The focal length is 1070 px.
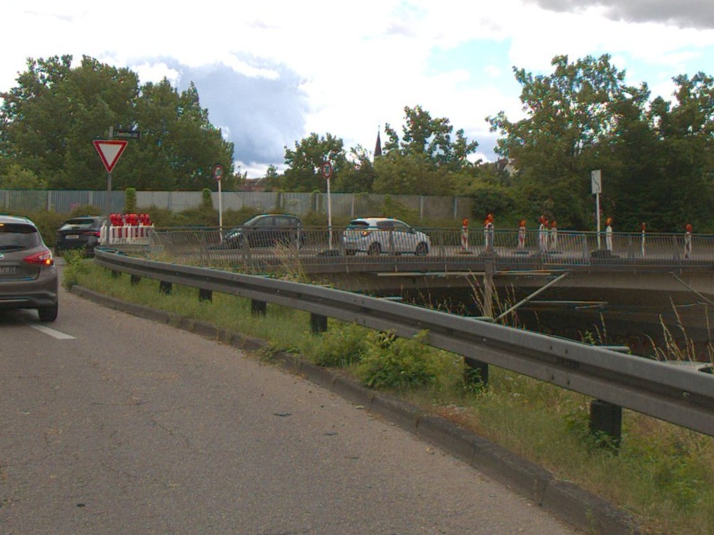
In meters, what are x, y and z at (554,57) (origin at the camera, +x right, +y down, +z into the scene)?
(11.02, -11.25, 60.46)

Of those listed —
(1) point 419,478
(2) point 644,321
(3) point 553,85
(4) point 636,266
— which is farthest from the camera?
(3) point 553,85

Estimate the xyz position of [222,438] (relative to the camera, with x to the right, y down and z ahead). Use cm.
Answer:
(-95, 116, 760)

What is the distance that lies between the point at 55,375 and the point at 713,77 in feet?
199

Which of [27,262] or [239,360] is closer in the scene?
[239,360]

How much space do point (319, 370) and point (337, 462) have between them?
11.6ft

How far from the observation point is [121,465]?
22.7 feet

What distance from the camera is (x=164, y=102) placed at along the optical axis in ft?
252

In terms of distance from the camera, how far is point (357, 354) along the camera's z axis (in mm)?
10372

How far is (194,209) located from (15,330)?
37917 mm

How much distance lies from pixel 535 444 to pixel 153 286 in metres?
12.1

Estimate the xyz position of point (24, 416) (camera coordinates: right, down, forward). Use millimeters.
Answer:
(-2622, 1125, 8312)

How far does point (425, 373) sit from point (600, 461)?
8.64 feet

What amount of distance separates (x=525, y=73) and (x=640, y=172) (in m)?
8.54

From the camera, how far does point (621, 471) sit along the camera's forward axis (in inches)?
256

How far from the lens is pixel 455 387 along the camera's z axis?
9081mm

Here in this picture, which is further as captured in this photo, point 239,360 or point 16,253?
point 16,253

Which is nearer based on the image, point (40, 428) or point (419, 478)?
point (419, 478)

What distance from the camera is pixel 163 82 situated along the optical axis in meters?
76.2

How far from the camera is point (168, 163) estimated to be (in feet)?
230

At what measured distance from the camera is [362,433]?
795 cm

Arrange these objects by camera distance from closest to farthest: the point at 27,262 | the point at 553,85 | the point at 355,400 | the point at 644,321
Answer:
the point at 355,400 → the point at 27,262 → the point at 644,321 → the point at 553,85

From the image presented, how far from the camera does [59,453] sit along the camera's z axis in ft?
23.4
